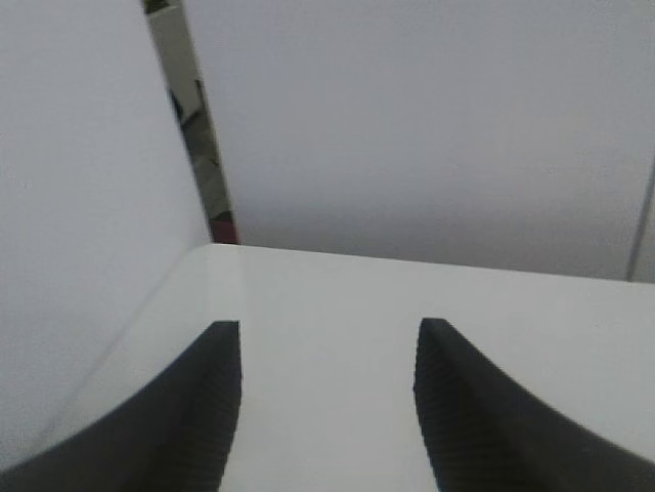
Question: Which one is closer to the lens, the point at [615, 80] or the point at [193, 436], in this image? Tell me briefly.
Answer: Going with the point at [193, 436].

Question: Checking: how far is the point at [447, 121] from my camera right now? Answer in a sentence.
Answer: I'd say 18.3 inches.

Question: How much farther from the viewer is the point at [389, 159] than the point at [489, 392]? Tell me briefly.
Answer: 16.4 inches behind.

Question: How far from the camera would you say the point at [597, 50] is? Answer in a sentence.
Answer: It's about 15.9 inches away.

Question: please estimate depth for the point at [524, 113]
Answer in a sentence.
Answer: The depth is 17.5 inches.

